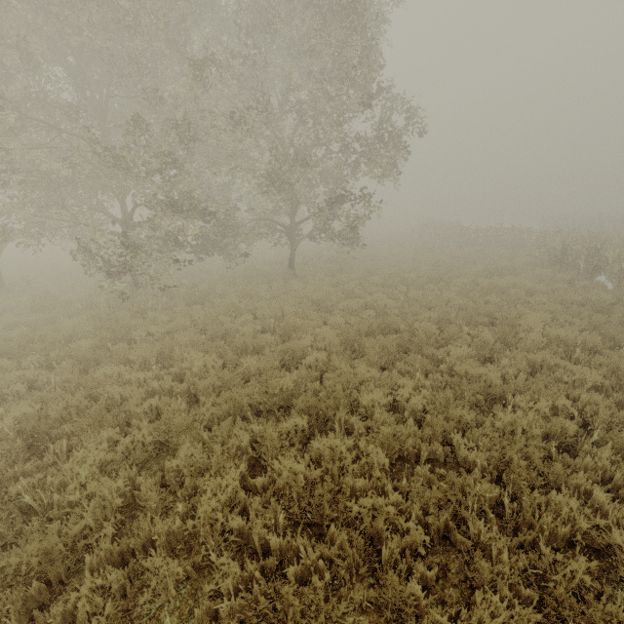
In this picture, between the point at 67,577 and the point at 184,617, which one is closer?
the point at 184,617

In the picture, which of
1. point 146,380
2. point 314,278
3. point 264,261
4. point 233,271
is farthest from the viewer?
point 264,261

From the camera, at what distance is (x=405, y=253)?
72.5 ft

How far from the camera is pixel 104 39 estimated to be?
965 centimetres

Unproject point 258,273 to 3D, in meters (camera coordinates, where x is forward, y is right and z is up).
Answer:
(15.73, -2.68, 1.94)

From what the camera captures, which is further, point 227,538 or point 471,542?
point 227,538

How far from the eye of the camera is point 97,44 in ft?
31.9

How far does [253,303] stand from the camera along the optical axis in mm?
11352

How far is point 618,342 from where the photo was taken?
798cm

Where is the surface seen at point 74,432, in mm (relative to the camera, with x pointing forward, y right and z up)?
(5176, -3938, -1998)

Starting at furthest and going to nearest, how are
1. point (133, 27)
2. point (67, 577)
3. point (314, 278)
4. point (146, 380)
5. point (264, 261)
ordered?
point (264, 261) > point (314, 278) > point (133, 27) > point (146, 380) > point (67, 577)

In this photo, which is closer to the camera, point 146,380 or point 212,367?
point 146,380

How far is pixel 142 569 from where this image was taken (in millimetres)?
3193

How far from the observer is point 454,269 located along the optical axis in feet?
54.7

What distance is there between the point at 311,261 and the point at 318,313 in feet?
28.8

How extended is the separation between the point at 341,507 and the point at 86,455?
3.63 meters

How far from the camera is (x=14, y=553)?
314cm

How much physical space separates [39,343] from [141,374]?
4.32m

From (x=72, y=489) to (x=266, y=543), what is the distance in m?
2.63

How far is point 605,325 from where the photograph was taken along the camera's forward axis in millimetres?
8211

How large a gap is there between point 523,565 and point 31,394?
8.86 m

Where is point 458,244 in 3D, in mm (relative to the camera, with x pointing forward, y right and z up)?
(25406, 11949, 5518)

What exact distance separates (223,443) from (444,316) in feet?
25.1
